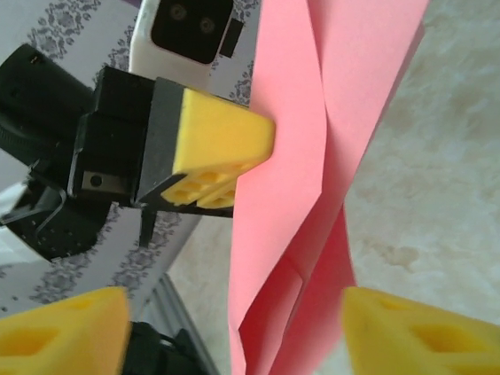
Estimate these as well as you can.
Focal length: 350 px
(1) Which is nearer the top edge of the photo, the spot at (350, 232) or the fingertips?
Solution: the spot at (350, 232)
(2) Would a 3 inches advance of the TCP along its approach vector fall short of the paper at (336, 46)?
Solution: no
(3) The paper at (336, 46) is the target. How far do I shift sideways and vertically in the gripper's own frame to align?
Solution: 2.8 centimeters right; 6.2 centimeters up
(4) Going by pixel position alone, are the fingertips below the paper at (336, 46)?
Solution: yes
